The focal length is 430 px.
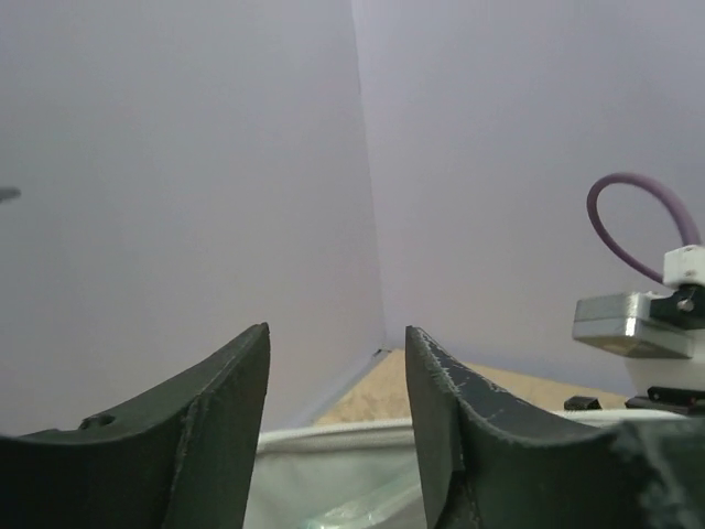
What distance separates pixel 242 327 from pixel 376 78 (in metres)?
0.511

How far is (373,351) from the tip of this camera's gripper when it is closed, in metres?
0.769

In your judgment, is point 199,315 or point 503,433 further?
point 199,315

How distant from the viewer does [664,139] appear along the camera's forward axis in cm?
58.5

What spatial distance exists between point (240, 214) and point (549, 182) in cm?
47.8

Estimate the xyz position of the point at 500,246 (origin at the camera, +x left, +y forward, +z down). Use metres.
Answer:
(-0.247, 0.750, -0.038)

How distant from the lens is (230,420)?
0.348 feet

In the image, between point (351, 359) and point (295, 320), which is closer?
point (295, 320)

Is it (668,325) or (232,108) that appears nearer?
(668,325)

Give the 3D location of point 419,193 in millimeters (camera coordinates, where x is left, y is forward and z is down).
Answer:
(-112, 807, -140)

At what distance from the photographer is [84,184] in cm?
42.3

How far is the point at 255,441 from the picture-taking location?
5.24 inches

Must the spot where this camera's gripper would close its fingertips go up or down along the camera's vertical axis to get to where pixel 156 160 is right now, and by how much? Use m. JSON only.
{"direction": "up", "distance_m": 0.147}

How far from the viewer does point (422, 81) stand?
0.745 meters

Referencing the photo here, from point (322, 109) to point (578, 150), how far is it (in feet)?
1.350

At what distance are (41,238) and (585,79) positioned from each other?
0.705m

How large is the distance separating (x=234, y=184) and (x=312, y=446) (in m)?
0.454

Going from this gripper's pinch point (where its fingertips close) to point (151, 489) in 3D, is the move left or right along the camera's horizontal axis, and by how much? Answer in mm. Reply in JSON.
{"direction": "left", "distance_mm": 24}

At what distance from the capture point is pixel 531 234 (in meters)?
0.716

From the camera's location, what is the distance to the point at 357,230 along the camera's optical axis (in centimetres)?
82.6

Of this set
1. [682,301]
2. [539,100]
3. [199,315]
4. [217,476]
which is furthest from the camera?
[539,100]

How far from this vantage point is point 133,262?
0.468 m

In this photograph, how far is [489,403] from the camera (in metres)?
0.085

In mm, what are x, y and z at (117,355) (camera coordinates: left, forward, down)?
(261, 458, 94)

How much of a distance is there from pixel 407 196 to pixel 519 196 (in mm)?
208

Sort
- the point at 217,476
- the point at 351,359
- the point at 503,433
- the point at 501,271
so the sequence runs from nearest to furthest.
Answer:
1. the point at 503,433
2. the point at 217,476
3. the point at 501,271
4. the point at 351,359

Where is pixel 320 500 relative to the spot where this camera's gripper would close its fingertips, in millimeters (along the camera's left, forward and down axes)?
(11, 54, 86)
